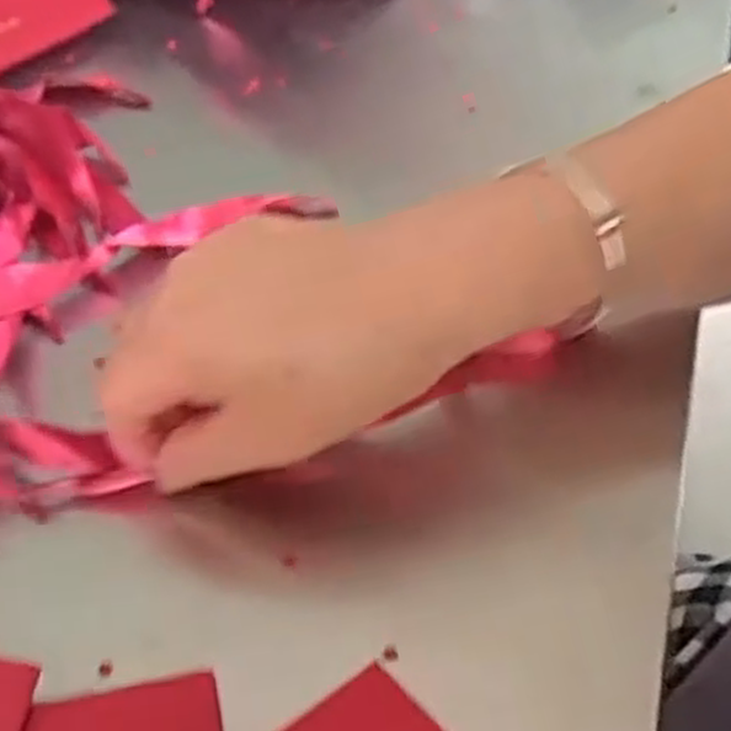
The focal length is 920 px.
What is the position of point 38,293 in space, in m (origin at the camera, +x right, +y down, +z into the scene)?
(-0.137, -0.030, 0.376)

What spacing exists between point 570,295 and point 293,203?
16.3 centimetres

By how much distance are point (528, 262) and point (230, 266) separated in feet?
0.297

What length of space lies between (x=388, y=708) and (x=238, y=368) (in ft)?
0.356

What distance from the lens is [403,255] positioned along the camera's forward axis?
284 millimetres

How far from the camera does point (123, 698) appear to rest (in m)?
0.269

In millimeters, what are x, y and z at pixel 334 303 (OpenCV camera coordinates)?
(-10, -19, 279)

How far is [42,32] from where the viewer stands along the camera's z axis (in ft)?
1.653

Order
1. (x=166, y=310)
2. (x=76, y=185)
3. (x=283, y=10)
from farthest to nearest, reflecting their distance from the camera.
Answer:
(x=283, y=10) > (x=76, y=185) > (x=166, y=310)

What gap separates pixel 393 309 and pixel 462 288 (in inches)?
0.86

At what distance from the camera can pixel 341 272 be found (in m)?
0.281

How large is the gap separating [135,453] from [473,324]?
12.0cm

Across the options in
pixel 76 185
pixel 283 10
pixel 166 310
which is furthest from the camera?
pixel 283 10

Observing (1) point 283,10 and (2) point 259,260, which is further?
(1) point 283,10

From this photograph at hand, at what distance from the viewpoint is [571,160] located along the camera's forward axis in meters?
0.312

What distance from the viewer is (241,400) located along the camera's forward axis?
27.9 centimetres

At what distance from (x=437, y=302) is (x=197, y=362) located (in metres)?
0.075

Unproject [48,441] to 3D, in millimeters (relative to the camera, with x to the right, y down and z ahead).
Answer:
(-113, 27, 318)

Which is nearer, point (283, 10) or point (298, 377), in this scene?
point (298, 377)

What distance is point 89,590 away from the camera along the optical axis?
1.332ft

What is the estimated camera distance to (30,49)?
1.666ft

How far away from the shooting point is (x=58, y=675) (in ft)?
1.304
